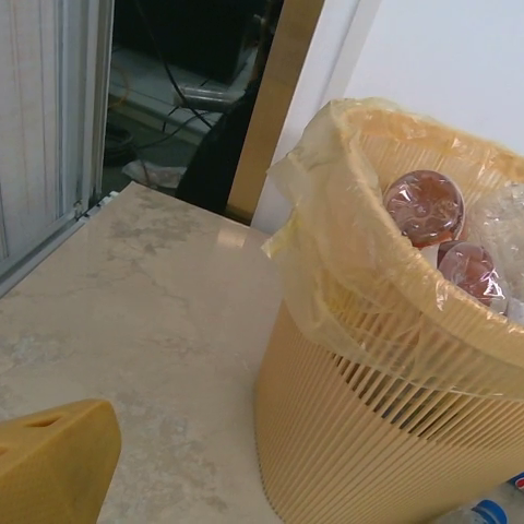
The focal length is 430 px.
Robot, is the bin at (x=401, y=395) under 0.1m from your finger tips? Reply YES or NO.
NO
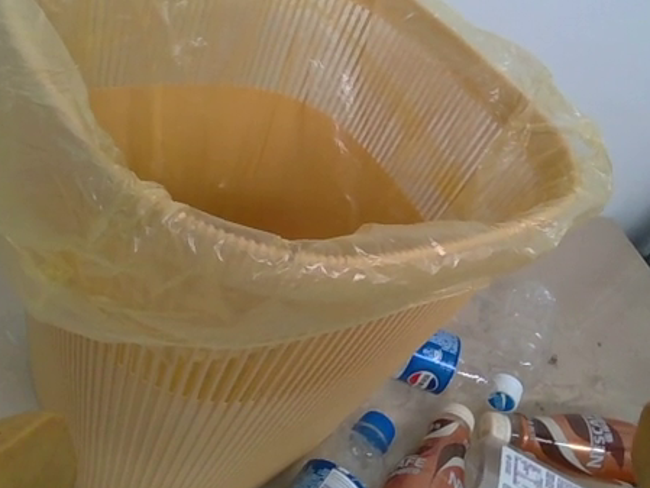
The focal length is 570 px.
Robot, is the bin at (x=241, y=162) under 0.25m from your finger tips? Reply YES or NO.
NO
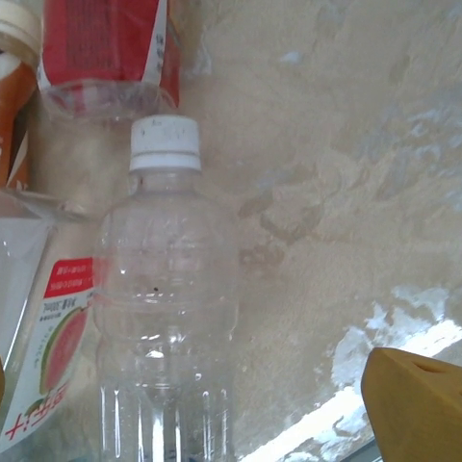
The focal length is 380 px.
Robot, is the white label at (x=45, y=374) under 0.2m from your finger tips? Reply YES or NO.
YES
